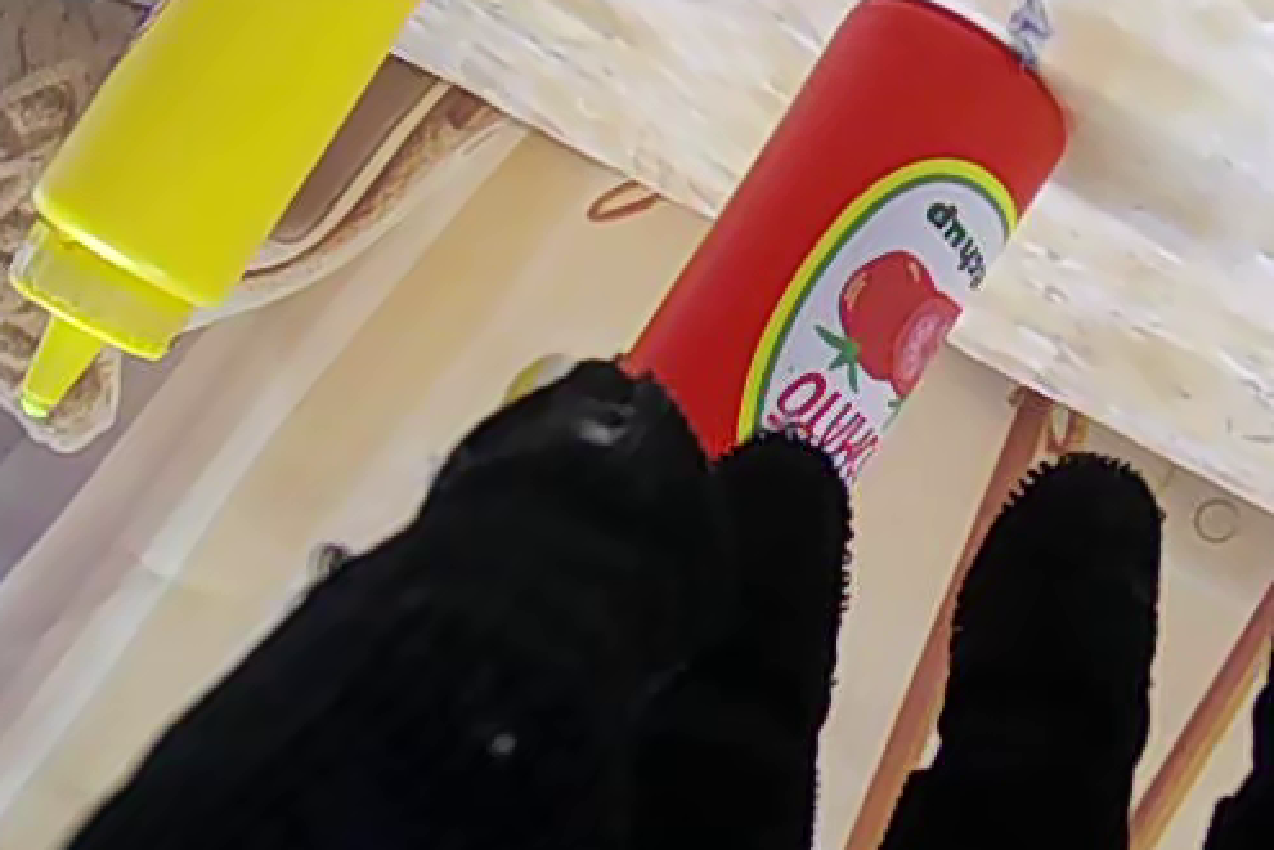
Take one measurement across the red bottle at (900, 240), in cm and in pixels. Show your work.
Real span ~ 4.4 cm
Edges: (761, 149), (976, 290)
Apparent span = sqrt((976 - 761)**2 + (290 - 149)**2) = 257 px
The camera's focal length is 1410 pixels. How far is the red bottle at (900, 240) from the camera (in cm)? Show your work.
Depth = focal length * real span / apparent span = 1410 * 4.4 / 257 = 24.1 cm
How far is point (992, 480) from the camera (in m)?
0.480
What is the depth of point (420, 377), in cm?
50.9
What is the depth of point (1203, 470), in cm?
43.0
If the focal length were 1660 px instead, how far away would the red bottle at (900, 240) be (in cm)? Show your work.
Depth = focal length * real span / apparent span = 1660 * 4.4 / 257 = 28.4 cm
